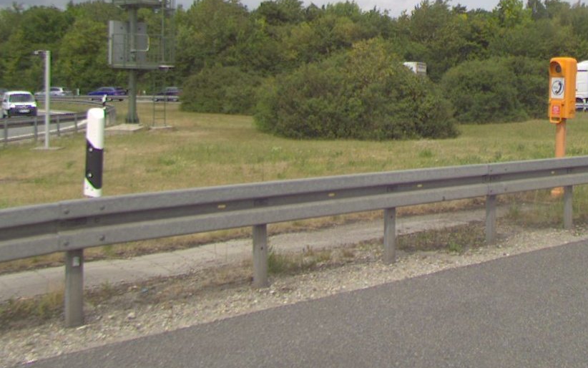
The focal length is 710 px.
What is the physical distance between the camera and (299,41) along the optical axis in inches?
2880

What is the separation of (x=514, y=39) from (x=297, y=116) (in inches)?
1614

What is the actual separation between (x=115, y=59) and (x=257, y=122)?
5.87m

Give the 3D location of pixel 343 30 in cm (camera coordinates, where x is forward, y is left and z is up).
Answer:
(6979, -494, 1471)

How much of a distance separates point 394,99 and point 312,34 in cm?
4945

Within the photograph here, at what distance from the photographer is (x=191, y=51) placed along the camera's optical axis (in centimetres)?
7795

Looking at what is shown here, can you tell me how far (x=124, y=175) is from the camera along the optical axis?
12538 millimetres

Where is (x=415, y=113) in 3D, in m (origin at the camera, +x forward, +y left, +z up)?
(24.61, -4.29, 2.37)

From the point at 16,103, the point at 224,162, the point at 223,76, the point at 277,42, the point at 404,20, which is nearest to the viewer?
the point at 224,162

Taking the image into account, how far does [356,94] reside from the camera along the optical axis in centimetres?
2448

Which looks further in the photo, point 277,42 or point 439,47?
point 277,42

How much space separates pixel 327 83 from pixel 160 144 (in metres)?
6.85

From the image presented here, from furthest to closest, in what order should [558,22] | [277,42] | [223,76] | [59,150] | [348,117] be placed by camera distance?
[277,42], [558,22], [223,76], [348,117], [59,150]

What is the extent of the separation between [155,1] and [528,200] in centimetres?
1977

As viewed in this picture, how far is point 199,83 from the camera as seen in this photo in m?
53.3

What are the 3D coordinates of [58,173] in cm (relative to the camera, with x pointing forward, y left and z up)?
(1365, 425, 23)

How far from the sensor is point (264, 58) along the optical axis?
2854 inches

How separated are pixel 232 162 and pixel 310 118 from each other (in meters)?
8.86

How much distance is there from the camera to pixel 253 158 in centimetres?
1569

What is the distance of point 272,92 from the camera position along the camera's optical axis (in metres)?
26.8

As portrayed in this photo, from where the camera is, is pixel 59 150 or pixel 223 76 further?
pixel 223 76

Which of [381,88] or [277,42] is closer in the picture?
[381,88]

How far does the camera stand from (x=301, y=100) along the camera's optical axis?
24042 mm
